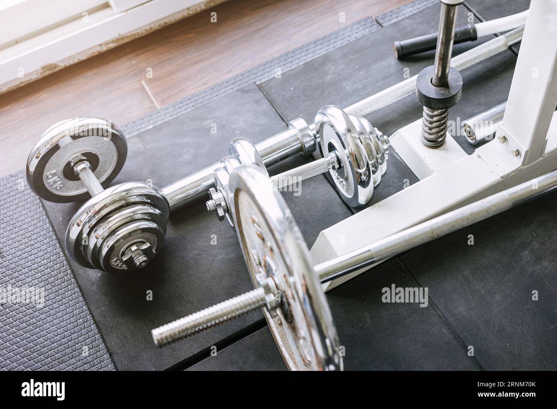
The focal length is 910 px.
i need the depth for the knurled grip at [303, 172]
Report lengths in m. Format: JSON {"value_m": 1.7}
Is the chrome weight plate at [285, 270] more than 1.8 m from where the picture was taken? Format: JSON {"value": false}
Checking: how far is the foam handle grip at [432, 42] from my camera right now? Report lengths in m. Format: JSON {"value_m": 2.0}
